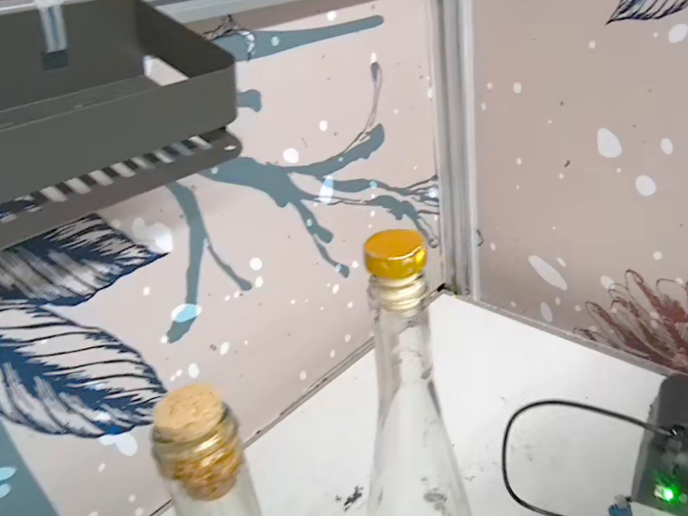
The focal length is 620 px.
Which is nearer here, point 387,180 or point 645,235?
point 645,235

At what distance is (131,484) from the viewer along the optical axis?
64.3 cm

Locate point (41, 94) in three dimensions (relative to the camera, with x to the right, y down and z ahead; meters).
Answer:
(-0.196, -0.101, 0.476)

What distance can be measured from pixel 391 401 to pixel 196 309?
0.38 meters

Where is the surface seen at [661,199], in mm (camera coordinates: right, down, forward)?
(359, -63, 655)

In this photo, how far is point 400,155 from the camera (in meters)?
0.81

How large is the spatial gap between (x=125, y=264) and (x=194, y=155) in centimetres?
19.1

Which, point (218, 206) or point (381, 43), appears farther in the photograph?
point (381, 43)

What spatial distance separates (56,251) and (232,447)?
1.260 ft

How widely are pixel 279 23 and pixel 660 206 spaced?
0.44m

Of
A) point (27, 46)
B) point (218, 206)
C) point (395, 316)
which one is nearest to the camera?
point (395, 316)

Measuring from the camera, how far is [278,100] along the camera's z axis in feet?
2.20

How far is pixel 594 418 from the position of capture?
634mm

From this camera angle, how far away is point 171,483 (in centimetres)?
22.7

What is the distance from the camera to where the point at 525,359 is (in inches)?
29.06

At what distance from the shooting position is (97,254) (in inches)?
22.83

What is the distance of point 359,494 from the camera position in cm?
60.7

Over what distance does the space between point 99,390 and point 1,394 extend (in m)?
0.08

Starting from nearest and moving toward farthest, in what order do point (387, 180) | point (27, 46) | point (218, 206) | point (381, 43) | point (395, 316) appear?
point (395, 316) → point (27, 46) → point (218, 206) → point (381, 43) → point (387, 180)

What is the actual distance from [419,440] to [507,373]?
0.43 m

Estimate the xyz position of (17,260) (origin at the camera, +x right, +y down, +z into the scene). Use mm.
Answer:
(-242, 4, 538)

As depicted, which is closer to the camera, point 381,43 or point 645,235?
point 645,235

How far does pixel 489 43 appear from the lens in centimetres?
75.8
